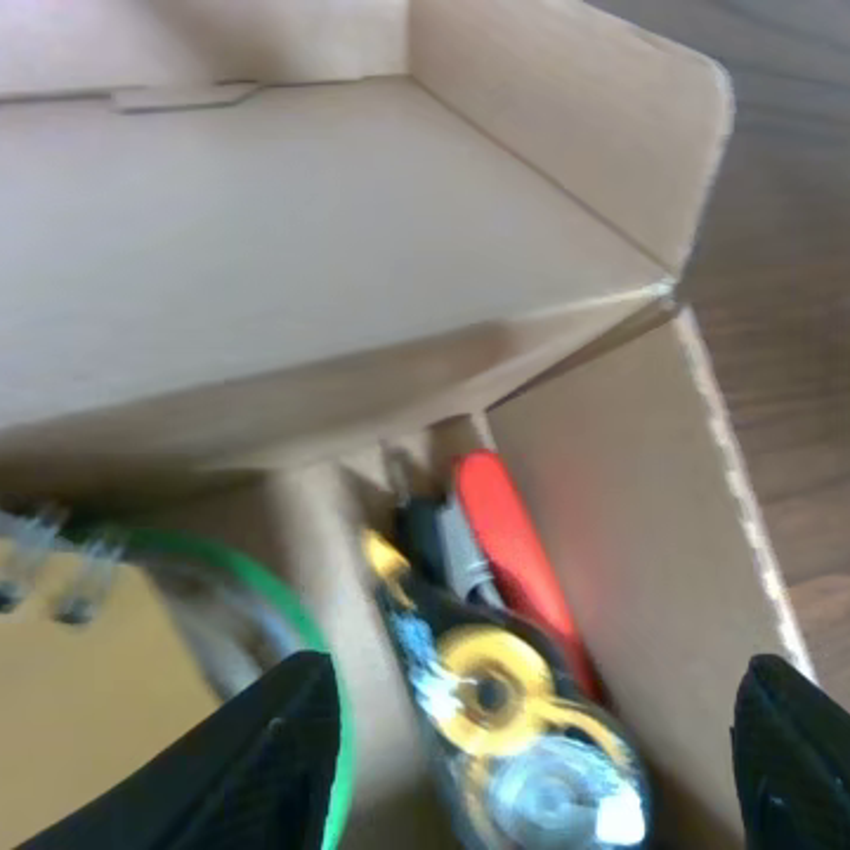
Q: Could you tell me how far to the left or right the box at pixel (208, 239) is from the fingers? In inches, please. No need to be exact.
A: Left 2 inches.
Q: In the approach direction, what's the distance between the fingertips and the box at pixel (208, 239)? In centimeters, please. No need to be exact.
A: Approx. 7 centimeters.
